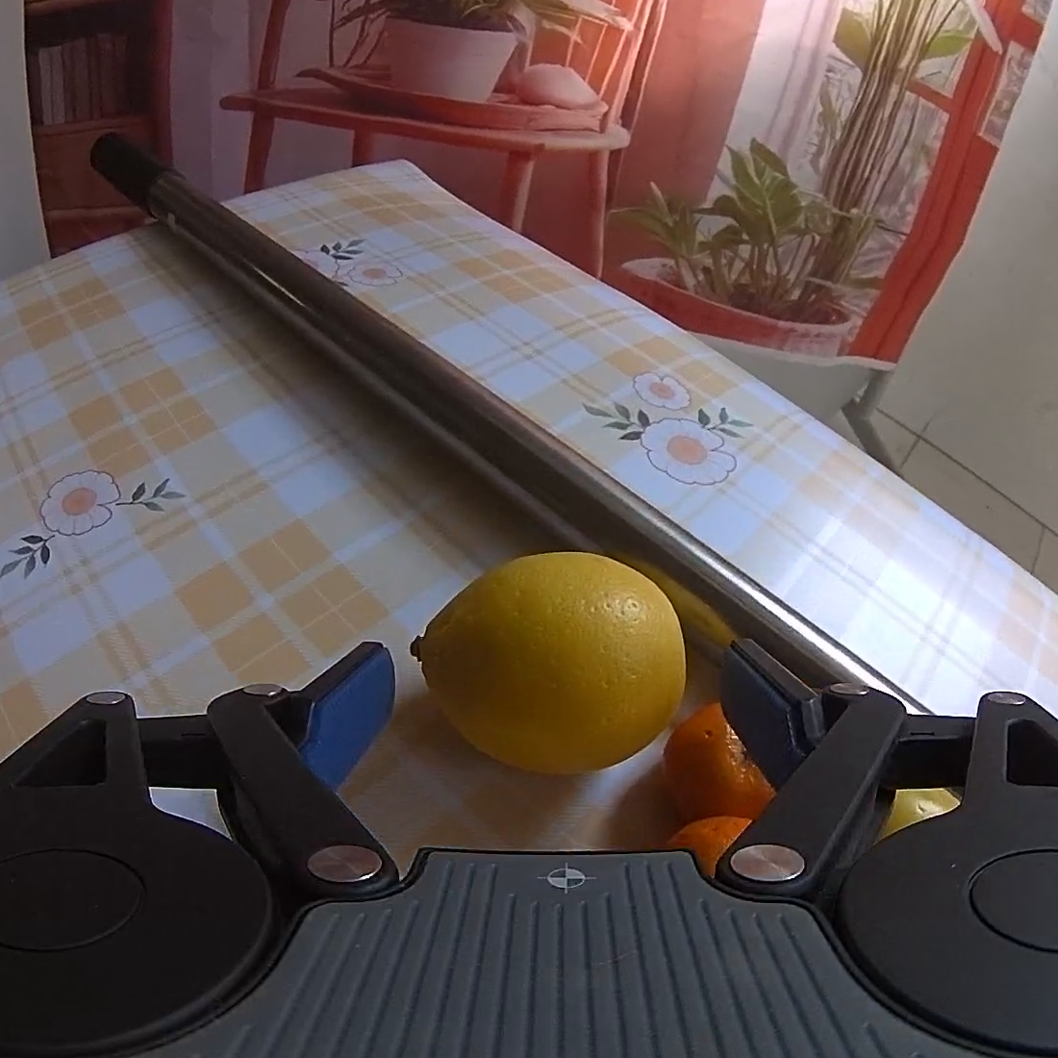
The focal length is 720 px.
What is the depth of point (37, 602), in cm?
17.9
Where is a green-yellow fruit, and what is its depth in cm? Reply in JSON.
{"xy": [555, 661], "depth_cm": 14.5}
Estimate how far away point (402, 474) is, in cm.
24.8
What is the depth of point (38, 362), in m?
0.254
